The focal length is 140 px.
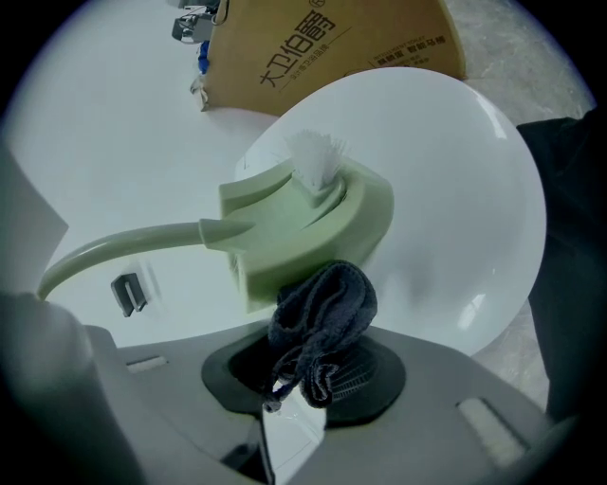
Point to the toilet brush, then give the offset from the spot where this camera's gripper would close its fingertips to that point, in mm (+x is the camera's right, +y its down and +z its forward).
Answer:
[303, 213], offset (7, -75, -12)

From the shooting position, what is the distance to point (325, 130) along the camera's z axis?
139 mm

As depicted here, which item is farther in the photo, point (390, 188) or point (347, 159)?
point (347, 159)

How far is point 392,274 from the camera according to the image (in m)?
0.116

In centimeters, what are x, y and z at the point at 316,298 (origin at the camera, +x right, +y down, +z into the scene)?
(0.7, 3.1, 8.1)

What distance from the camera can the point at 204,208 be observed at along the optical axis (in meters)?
0.559

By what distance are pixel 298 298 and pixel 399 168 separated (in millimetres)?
123

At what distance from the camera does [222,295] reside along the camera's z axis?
689 millimetres

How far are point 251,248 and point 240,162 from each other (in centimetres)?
49.1

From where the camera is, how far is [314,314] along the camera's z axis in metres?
0.079

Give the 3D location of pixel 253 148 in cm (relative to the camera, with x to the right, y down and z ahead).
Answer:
(-13.2, -26.0, 32.3)

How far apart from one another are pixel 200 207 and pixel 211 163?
208mm

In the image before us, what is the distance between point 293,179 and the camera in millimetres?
107

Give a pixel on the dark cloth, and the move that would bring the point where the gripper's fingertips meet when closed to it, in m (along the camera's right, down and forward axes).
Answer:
(322,308), offset (0.018, -0.017, -0.028)

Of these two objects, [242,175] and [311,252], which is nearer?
[311,252]

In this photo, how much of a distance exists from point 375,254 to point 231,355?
0.129 m

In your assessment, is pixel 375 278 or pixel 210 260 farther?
pixel 210 260

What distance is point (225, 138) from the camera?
1.719 feet

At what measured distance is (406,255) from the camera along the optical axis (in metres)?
0.103
